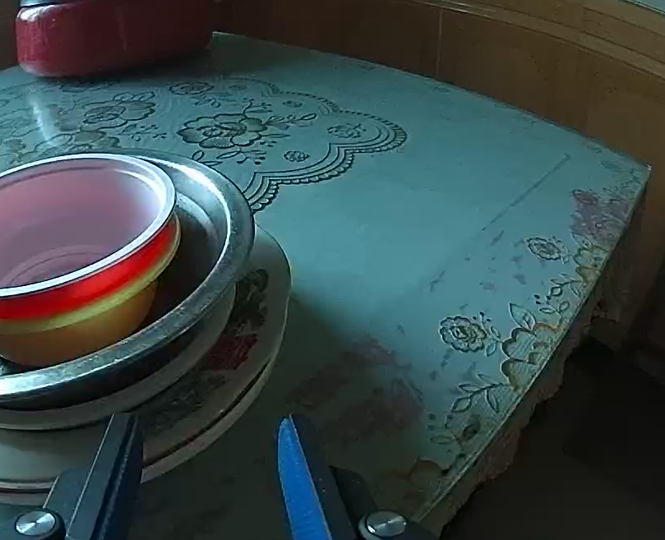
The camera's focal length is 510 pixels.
Distance from the spot at column 256, row 342 to the spot at column 625, row 380? Answer in inches.

57.9 inches.

Distance from the spot at column 42, row 421 to the spot at column 18, row 431? Answer in inches.

0.7 inches.

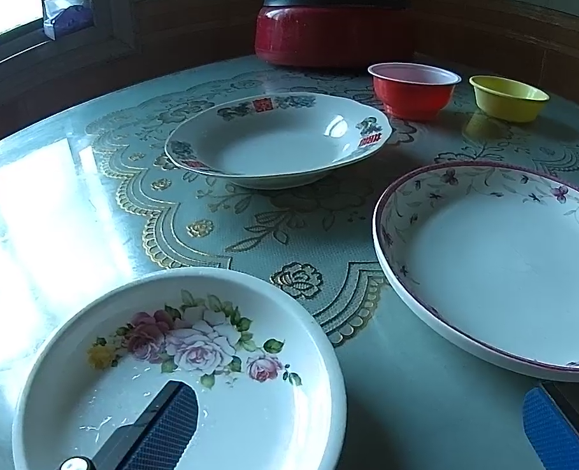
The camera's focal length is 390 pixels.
Distance from the spot at column 88, row 144 to the spot at column 165, row 77? Answer in inches.

13.2 inches.

Distance from the spot at column 162, row 418 to the spot at column 379, row 437? Answer in inches.

4.2 inches.

